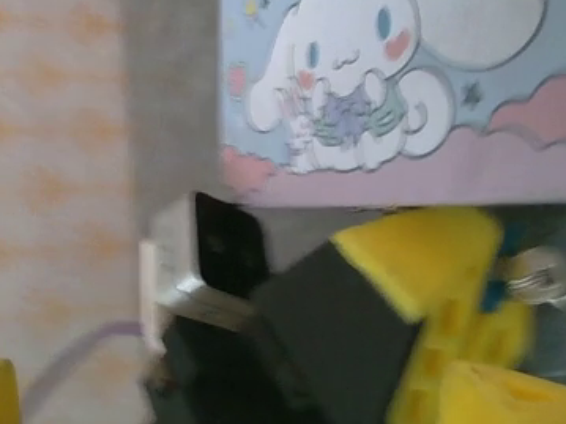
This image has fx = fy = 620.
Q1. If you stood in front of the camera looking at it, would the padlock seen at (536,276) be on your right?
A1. No.

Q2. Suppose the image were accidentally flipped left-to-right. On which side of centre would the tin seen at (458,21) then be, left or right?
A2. Left.

